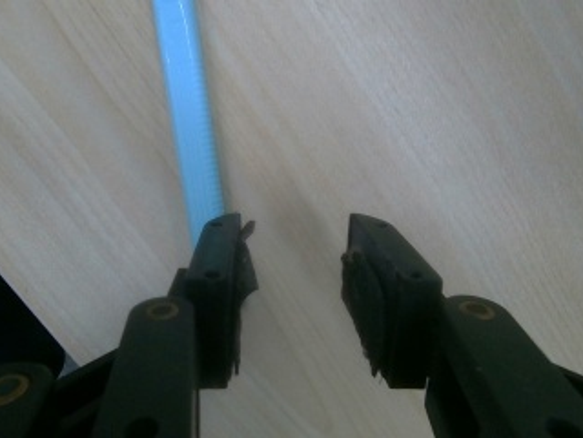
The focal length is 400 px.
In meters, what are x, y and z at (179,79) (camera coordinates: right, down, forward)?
(-0.034, -0.043, 0.118)

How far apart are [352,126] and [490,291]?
78 mm

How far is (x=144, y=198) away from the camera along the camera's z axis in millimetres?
134

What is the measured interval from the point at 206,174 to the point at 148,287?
4.9 cm

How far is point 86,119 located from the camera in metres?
0.13

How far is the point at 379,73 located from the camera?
130mm

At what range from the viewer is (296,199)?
138 millimetres

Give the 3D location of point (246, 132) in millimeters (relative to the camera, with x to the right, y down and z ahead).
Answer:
(-15, -29, 132)

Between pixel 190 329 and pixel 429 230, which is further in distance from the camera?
pixel 429 230

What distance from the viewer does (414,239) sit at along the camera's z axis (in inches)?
5.64

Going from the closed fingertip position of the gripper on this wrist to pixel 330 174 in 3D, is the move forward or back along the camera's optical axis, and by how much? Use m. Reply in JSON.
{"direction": "forward", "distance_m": 0.024}

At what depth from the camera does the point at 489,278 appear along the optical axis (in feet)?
0.49

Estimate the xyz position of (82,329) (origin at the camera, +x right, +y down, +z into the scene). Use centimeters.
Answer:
(-7.9, 4.2, 14.3)

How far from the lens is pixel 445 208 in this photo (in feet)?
0.46

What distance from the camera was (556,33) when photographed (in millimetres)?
131

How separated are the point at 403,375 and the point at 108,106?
117 millimetres

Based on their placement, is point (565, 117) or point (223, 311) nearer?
point (223, 311)

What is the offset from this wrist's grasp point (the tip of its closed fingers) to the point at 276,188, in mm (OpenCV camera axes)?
(-5, -17, 24)

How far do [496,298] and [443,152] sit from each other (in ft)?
0.19

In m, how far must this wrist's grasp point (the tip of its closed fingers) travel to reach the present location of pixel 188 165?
0.04

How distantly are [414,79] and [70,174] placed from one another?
4.72 inches

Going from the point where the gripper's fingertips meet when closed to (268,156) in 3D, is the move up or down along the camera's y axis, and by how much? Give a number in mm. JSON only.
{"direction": "up", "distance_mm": 28}

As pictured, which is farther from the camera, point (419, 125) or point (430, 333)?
point (419, 125)

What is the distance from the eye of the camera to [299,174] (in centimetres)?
13.6

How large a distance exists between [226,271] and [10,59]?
0.11 m
